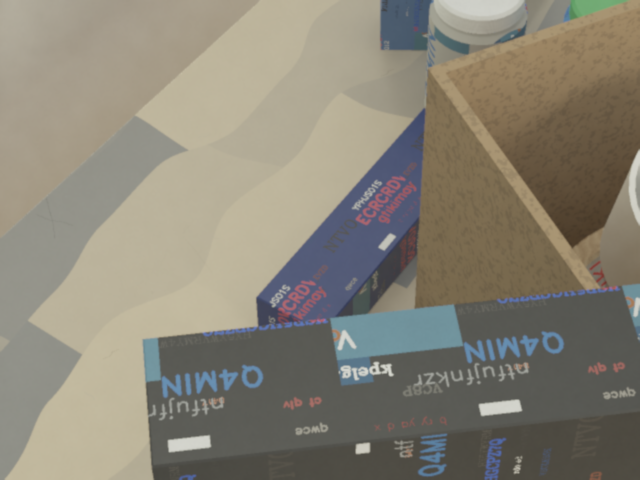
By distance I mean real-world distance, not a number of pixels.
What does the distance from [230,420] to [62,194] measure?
1.631 ft

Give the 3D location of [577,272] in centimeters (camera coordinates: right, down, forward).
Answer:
(11.4, 1.4, 70.8)

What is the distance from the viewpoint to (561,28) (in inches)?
31.82

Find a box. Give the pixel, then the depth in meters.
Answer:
(355, 242), 0.960 meters

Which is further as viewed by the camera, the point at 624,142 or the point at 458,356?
the point at 624,142

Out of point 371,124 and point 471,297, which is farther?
point 371,124

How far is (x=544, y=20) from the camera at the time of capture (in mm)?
1133

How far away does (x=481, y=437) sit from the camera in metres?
0.566

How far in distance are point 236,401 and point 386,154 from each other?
45.5 cm

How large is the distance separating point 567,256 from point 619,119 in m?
0.191

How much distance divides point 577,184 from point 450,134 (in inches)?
5.72

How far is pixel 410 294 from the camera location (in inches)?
38.54

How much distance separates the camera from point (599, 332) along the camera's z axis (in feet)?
1.926

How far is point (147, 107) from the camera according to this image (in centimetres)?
108.3

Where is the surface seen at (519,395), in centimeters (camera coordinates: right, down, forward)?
(7.1, 5.5, 57.0)

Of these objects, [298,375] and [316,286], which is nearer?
[298,375]

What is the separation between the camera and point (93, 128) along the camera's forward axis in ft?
3.972

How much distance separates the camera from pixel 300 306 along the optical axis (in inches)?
36.63
